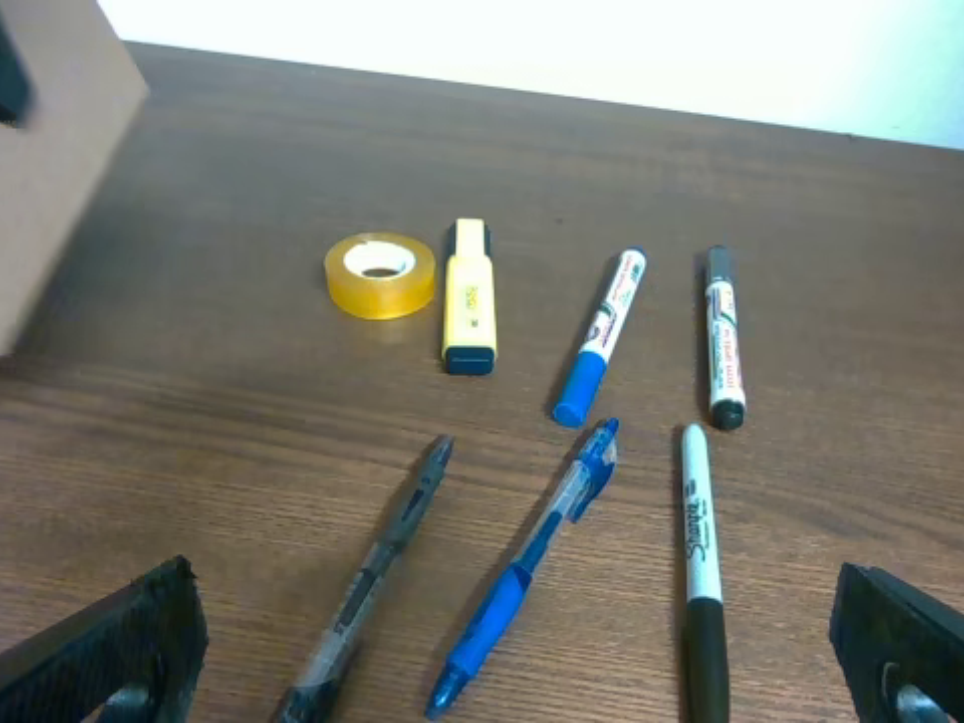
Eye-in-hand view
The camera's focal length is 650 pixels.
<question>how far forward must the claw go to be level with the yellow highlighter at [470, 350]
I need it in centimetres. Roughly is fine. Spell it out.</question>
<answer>twenty-one centimetres</answer>
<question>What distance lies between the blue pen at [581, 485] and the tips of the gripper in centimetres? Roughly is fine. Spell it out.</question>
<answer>eighteen centimetres</answer>
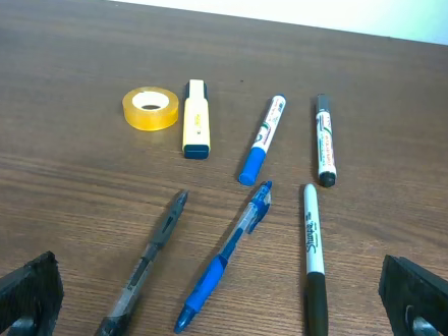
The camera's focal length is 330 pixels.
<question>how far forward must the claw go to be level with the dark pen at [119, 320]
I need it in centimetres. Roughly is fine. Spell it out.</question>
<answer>seven centimetres</answer>
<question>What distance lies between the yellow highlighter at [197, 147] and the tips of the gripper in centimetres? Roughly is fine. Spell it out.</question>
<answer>twenty-two centimetres</answer>
